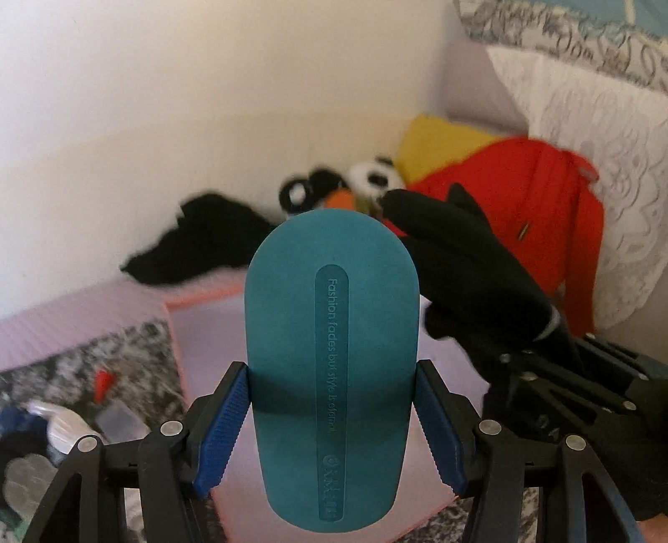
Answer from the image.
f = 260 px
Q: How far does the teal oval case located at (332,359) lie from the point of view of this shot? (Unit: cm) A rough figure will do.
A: about 11 centimeters
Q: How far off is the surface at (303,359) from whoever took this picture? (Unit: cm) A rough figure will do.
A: about 11 centimeters
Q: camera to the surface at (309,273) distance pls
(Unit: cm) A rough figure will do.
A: about 10 centimeters
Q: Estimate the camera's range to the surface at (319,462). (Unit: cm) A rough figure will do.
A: about 10 centimeters
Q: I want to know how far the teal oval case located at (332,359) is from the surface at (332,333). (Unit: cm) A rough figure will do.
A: about 1 centimeter
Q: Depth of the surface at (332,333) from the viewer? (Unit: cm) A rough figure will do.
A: about 10 centimeters
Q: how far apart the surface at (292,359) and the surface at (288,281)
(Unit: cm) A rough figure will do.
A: about 3 centimeters
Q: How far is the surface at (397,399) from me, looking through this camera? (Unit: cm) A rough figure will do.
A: about 10 centimeters
